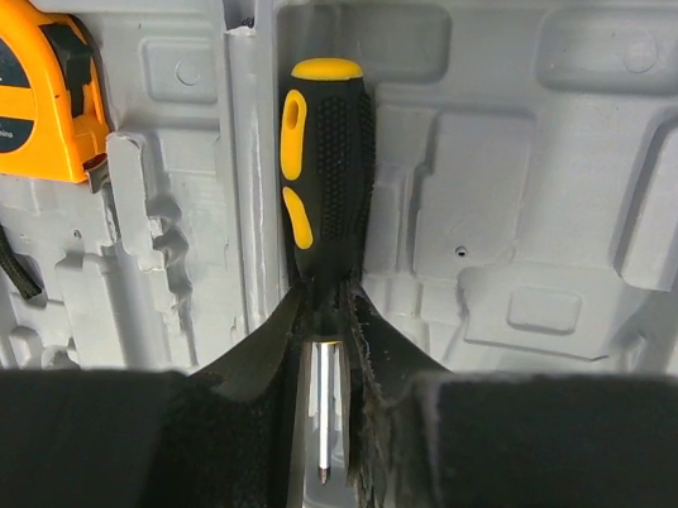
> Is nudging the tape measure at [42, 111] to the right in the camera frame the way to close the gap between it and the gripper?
yes
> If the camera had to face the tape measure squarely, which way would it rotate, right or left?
left
